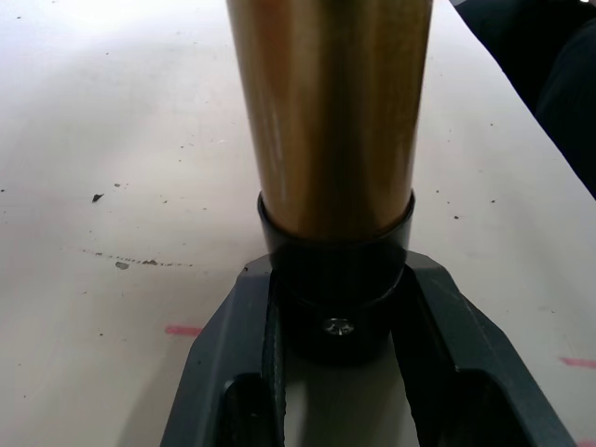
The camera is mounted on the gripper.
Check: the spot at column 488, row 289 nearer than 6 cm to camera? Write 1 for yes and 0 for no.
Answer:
0
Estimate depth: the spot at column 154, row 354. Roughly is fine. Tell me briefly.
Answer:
9 cm, roughly.
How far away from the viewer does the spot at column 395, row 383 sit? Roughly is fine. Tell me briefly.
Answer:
About 9 cm from the camera.
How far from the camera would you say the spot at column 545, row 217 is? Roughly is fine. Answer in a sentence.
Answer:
The depth is 12 cm.
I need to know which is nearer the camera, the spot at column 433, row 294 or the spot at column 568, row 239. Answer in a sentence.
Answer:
It looks like the spot at column 433, row 294 is nearer.
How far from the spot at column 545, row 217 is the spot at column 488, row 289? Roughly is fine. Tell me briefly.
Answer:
Roughly 4 cm.
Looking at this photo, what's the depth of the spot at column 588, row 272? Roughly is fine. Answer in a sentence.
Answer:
That's 11 cm.
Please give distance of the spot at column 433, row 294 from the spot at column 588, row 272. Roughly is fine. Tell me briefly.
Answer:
Around 7 cm, point to point.
